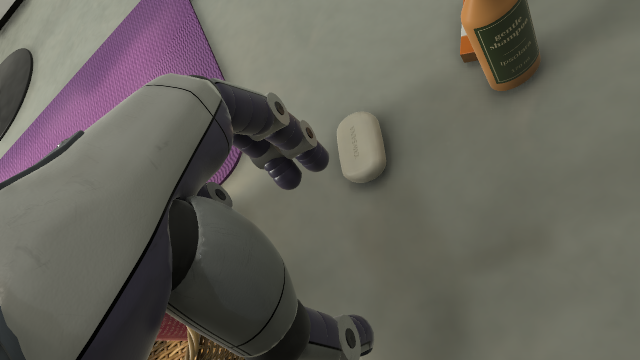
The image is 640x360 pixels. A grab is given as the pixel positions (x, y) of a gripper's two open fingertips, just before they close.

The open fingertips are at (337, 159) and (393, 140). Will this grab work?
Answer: Yes

